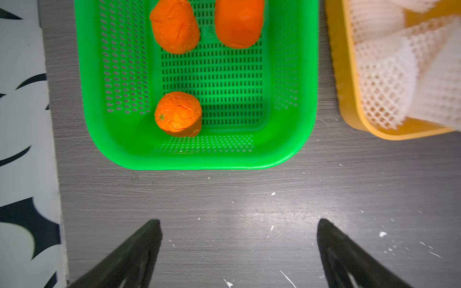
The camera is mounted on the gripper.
### Find the gripper displacement, left-right and up-down in the camera view, that aligns it with the yellow tub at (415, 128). Give it in centimetres. Count left and down as positive.
(-22.3, -0.9)

### Does the TCP fall short of the yellow tub after 5cm along its heading?
Yes

### How much should the hand move in the plane perpendicular to the gripper's axis to point right at the bare orange at (178, 111)? Give it in centimetres. Count left and down as positive.
(7.5, -2.1)

### Along the approach direction, how far must the gripper still advance to reach the green basket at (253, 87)? Give it in centimetres.
20.9

### side-to-side offset of the green basket from fingertips
Give it in centimetres. Count left as positive.
-3.2

### I'm the arm. In my wrist camera, how far is the green basket above or below where I'm pointing? Give it in centimetres. Count down as positive.
-3.9

